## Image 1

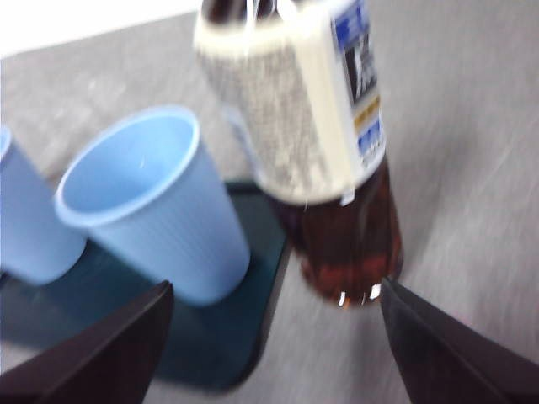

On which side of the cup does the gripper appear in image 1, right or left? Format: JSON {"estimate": "right"}
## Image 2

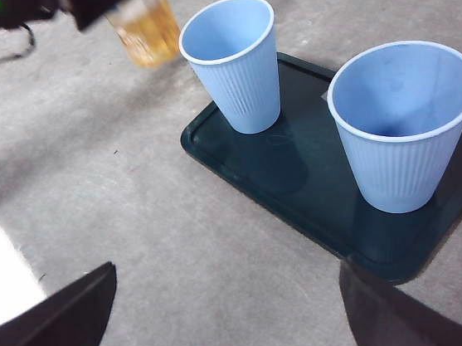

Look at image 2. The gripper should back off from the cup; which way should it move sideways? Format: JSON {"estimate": "left"}
